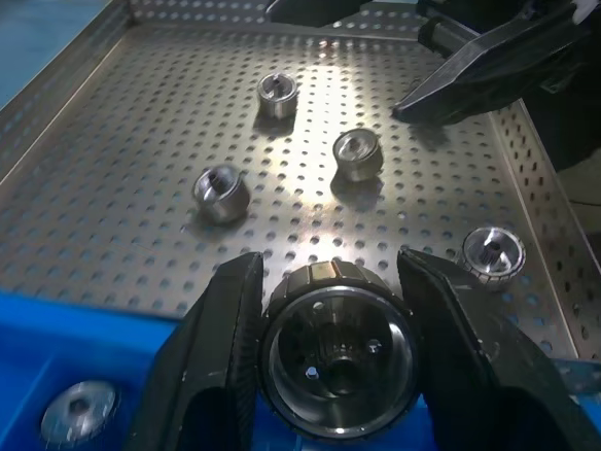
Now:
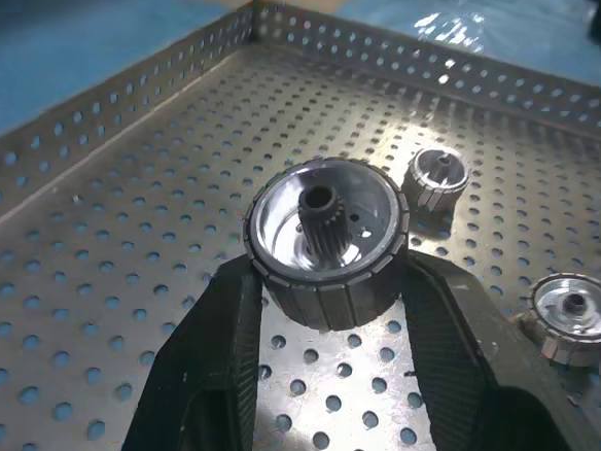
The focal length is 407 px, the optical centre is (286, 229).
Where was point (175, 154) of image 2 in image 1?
[97, 126]
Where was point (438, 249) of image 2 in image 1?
[288, 140]
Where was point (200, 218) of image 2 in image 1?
[126, 161]
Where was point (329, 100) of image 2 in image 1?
[203, 58]
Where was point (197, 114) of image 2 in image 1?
[104, 94]
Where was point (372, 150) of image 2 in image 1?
[238, 88]
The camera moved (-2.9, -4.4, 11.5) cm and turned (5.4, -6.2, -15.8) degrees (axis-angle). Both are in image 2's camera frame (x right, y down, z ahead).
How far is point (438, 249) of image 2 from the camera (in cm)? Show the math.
Match in image 1: (288, 140)
Lens distortion: small
With the camera's turn undone = (288, 140) rotated by (-5.4, 6.2, 15.8) degrees = (350, 188)
Shift in x = 350 - 438 = -88 px
Pixels from centre = 350 - 286 = 64 px
Depth = (focal length * move right - pixels from centre * move ahead) / shift = (407 * (-2.9) - 64 * 11.5) / (-88) = (-1180.3 - 736) / (-88) = -1916.3 / (-88) = 21.8 cm
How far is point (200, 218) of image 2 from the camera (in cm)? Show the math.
Match in image 1: (126, 161)
Lens distortion: small
With the camera's turn undone = (126, 161) rotated by (-5.4, 6.2, 15.8) degrees = (194, 168)
Shift in y = 168 - 218 = -50 px
Pixels from centre = 168 - 229 = -61 px
Depth = (focal length * move down - pixels from centre * move ahead) / shift = (407 * (-4.4) - (-61) * 11.5) / (-50) = (-1790.8 - (-701.5)) / (-50) = -1089.3 / (-50) = 21.8 cm
